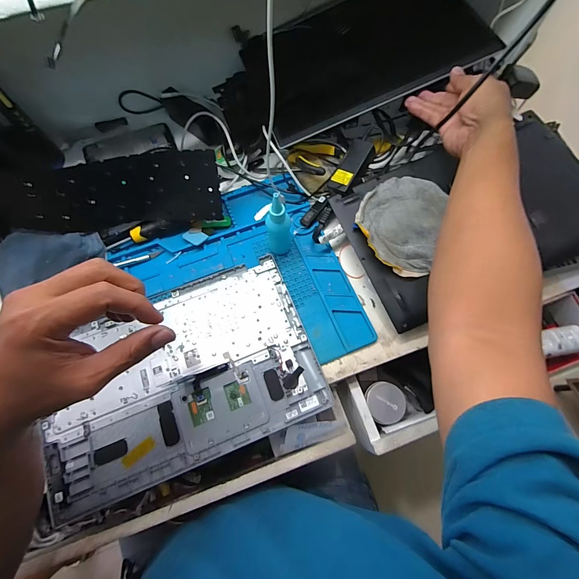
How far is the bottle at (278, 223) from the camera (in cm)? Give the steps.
Edges: (278, 192), (278, 255)
True size ≈ 8.9 cm
Size in pixels = 255 − 192 = 63 px
Focal length ≈ 310 px
Distance = focal length × true size / size in pixels = 310 × 8.9 / 63 = 43.8 cm
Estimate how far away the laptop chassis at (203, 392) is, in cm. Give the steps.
Edges: (44, 446), (306, 331)
True size ≈ 39.4 cm
Size in pixels = √((306 − 44)² + (446 − 331)²) = 286 px
Distance = focal length × true size / size in pixels = 310 × 39.4 / 286 = 42.7 cm
